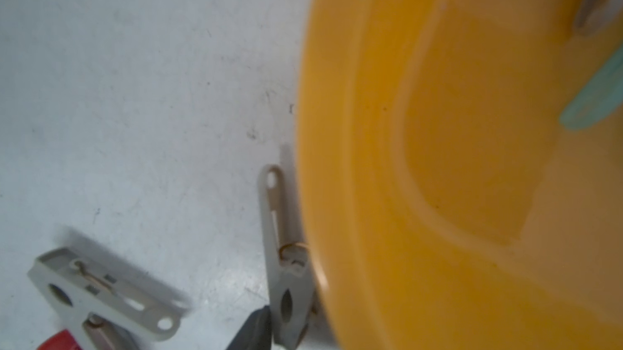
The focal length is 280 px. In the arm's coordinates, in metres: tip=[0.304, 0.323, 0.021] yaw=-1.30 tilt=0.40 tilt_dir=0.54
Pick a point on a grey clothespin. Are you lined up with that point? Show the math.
Grey clothespin: at (101, 306)
Going straight down, the gripper lands at: (334, 313)
Error right in the picture ≈ -0.085 m
Error up in the picture ≈ 0.001 m
Picture right, in the arm's axes = (cos(yaw), sin(yaw)) = (cos(-1.30), sin(-1.30)) = (0.267, -0.964)
Picture up, in the arm's axes = (-sin(yaw), cos(yaw)) = (0.964, 0.267)
Move = error right × picture right + error up × picture up = -0.085 × (0.267, -0.964) + 0.001 × (0.964, 0.267) = (-0.022, 0.082) m
Goal = tip + move = (0.304, 0.323) + (-0.022, 0.082) = (0.282, 0.405) m
Distance to move = √((-0.022)² + 0.082²) = 0.085 m
Lined up (within 0.02 m)? 0.085 ≥ 0.02, so no
